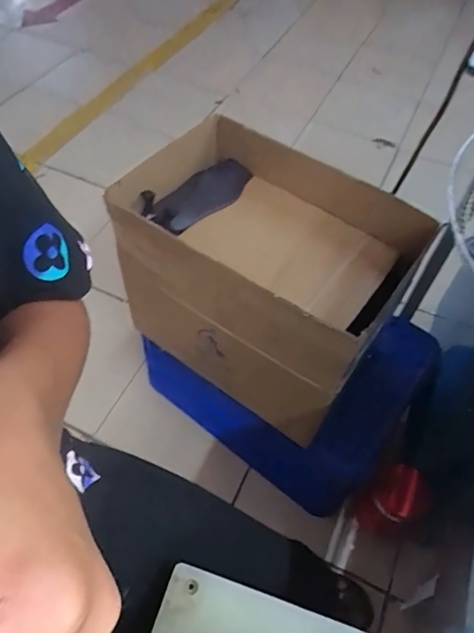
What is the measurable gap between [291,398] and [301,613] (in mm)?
398

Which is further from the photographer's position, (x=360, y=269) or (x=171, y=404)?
(x=171, y=404)

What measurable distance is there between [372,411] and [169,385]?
0.497m

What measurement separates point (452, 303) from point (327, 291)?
15.83 inches

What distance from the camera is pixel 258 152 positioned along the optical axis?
0.874 metres

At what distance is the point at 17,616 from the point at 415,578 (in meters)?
1.068

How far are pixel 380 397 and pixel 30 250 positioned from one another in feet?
3.069

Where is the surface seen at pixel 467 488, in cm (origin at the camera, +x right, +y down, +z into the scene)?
(47.7, 35.5, 96.5)

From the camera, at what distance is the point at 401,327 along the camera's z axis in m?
1.065

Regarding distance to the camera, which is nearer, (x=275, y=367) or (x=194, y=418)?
(x=275, y=367)

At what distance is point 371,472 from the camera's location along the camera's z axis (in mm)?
1017

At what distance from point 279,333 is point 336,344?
95mm

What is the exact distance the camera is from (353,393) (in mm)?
1095

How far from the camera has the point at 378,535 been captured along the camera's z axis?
106.3cm

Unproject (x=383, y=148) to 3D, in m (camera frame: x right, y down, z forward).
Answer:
(0.572, -0.652, 1.818)

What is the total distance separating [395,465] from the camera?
1.009 metres

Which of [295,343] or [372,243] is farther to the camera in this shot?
[372,243]

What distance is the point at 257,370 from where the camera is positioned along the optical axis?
2.574 feet

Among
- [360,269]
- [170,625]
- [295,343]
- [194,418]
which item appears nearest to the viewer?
[170,625]

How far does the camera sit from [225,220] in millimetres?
993

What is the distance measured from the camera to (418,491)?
102.1cm

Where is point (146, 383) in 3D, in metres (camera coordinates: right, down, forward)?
(-0.242, 0.179, 1.256)

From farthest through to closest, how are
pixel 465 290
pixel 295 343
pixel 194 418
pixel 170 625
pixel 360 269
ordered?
pixel 194 418 > pixel 465 290 > pixel 360 269 > pixel 295 343 > pixel 170 625
